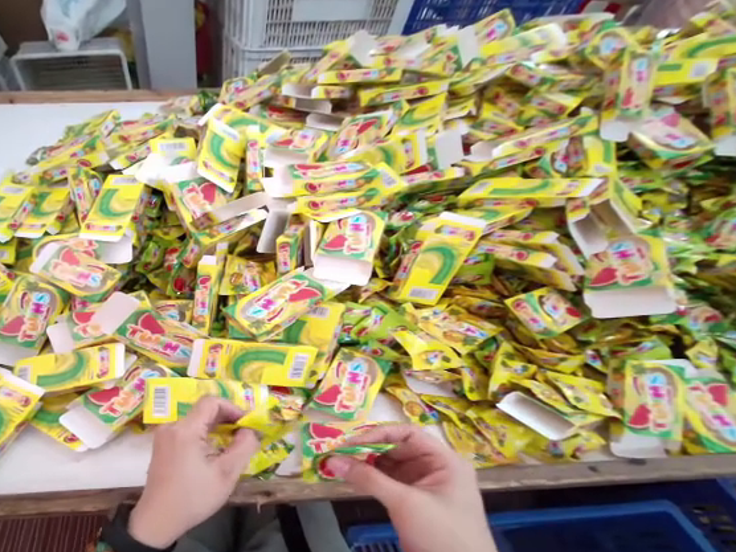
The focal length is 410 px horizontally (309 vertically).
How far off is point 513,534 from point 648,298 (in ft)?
2.778

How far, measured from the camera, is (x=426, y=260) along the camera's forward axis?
0.486 metres

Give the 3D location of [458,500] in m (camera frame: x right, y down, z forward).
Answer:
(0.054, 0.173, 0.248)

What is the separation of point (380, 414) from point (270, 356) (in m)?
0.136

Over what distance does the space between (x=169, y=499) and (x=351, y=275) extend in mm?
307

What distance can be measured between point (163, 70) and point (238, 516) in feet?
6.855

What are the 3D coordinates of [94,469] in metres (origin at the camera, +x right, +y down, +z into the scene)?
(-0.241, 0.235, 0.296)

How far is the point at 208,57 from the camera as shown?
6.634 feet

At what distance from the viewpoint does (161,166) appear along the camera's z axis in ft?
1.532

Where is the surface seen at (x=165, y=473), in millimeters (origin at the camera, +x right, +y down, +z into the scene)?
(-124, 170, 223)

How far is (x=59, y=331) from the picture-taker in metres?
0.361

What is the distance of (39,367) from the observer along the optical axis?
1.040ft

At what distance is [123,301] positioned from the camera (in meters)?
0.342

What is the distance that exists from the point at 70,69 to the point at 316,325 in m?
2.082

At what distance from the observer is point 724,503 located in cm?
79.3

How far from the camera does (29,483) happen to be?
26.8 cm

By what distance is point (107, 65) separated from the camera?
169.9 cm

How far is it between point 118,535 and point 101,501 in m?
0.092
